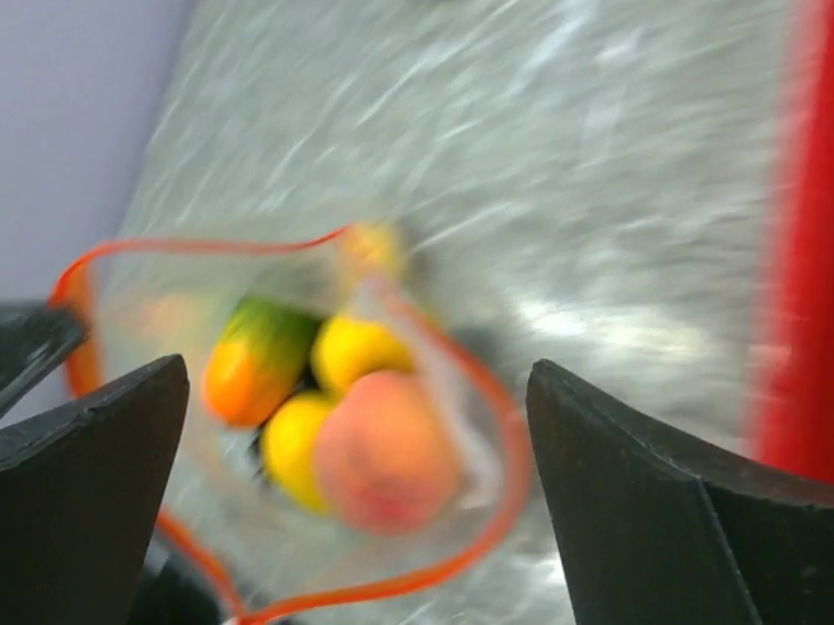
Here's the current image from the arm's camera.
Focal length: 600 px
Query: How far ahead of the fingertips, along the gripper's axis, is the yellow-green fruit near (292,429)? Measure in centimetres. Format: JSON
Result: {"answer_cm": 8.5}
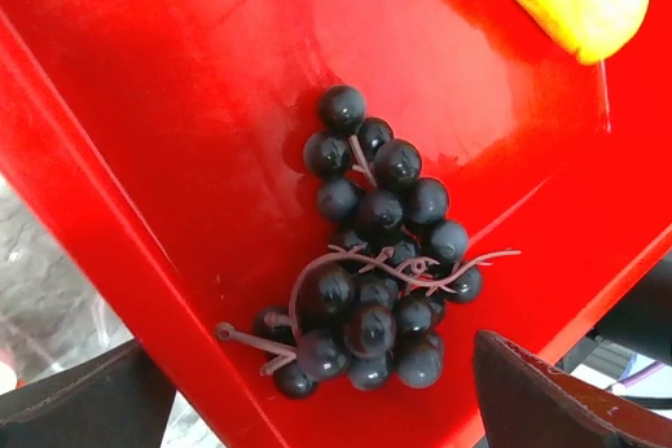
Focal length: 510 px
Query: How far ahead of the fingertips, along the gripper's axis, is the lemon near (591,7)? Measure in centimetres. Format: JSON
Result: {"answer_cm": 14.7}
